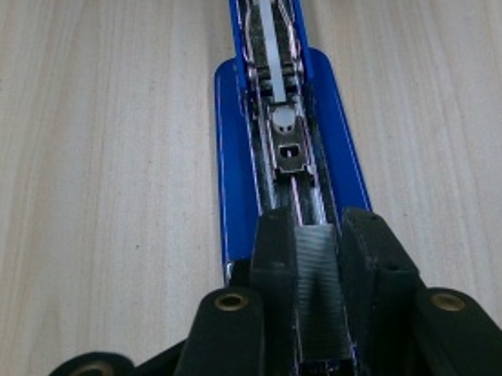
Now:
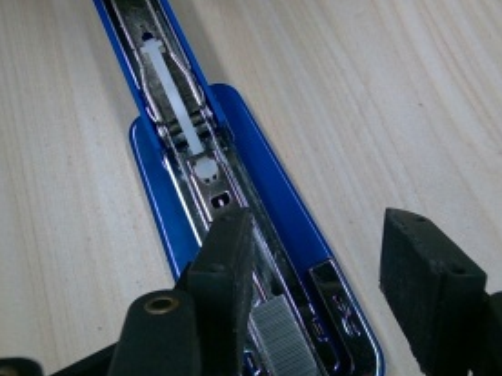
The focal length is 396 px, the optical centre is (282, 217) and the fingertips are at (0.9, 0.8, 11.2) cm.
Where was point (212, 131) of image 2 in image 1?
[298, 86]
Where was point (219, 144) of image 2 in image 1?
[301, 100]
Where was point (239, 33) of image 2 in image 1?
[343, 8]
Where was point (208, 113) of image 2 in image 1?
[299, 67]
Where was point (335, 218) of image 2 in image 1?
[390, 207]
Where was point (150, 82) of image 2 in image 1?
[252, 26]
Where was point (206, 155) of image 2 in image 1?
[287, 105]
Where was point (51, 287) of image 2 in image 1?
[104, 197]
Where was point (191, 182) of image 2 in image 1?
[266, 127]
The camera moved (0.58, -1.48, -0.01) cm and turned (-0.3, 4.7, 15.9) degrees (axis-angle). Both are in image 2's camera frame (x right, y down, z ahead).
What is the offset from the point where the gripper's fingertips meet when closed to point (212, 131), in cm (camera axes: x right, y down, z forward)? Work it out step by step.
Same point in image 1: (298, 86)
Lens distortion: small
With the camera's turn undone = (298, 86) rotated by (0.3, -4.7, -15.9) degrees = (229, 88)
Shift in y = 88 - 131 = -43 px
Pixels from centre = 88 - 217 = -129 px
Depth = (focal length * move down - pixels from centre * move ahead) / shift = (396 * (-1.48) - (-129) * (-0.01)) / (-43) = (-586.08 - 1.29) / (-43) = -587.37 / (-43) = 13.7 cm
Right of the camera = (x - centre x) * depth / focal length = (212 - 282) * 13.7 / 396 = -2.4 cm
Down from the camera = (y - centre y) * depth / focal length = (131 - 217) * 13.7 / 396 = -3.0 cm
Offset = (right, down, depth) - fingertips = (-2.4, -3.0, 13.7) - (0.9, 0.8, 11.2) = (-3.3, -3.8, 2.5) cm
If I closed now, would that point be between the fingertips? no
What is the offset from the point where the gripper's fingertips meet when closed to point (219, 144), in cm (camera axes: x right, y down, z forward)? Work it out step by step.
Same point in image 1: (301, 100)
Lens distortion: small
With the camera's turn undone = (301, 100) rotated by (0.3, -4.7, -15.9) degrees = (236, 101)
Shift in y = 101 - 144 = -43 px
Pixels from centre = 101 - 217 = -116 px
Depth = (focal length * move down - pixels from centre * move ahead) / shift = (396 * (-1.48) - (-116) * (-0.01)) / (-43) = (-586.08 - 1.16) / (-43) = -587.24 / (-43) = 13.7 cm
Right of the camera = (x - centre x) * depth / focal length = (219 - 282) * 13.7 / 396 = -2.2 cm
Down from the camera = (y - centre y) * depth / focal length = (144 - 217) * 13.7 / 396 = -2.5 cm
Offset = (right, down, depth) - fingertips = (-2.2, -2.5, 13.7) - (0.9, 0.8, 11.2) = (-3.1, -3.3, 2.5) cm
If I closed now, would that point be between the fingertips? no
